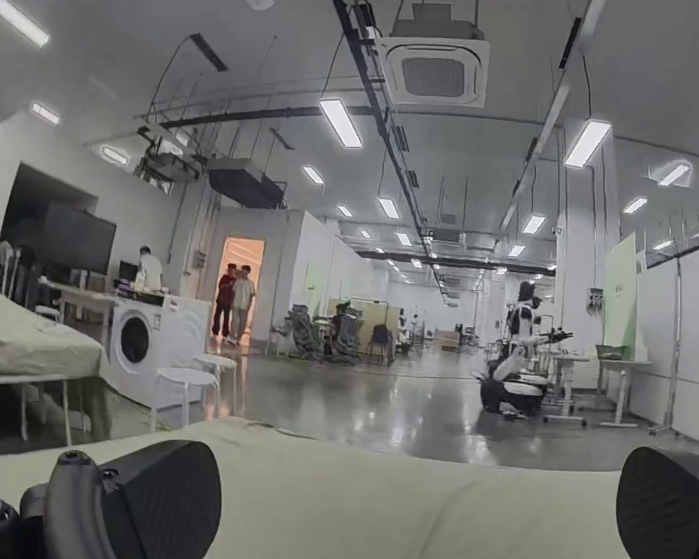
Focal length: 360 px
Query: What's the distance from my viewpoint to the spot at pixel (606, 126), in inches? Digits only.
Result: 126.9
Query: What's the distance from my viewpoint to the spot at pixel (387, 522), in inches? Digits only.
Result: 23.9
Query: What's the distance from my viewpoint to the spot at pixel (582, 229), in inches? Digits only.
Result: 214.7
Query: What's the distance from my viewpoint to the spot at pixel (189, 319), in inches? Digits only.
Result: 105.8
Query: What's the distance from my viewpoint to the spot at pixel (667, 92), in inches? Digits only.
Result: 142.1
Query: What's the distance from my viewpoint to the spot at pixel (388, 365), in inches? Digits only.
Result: 272.5
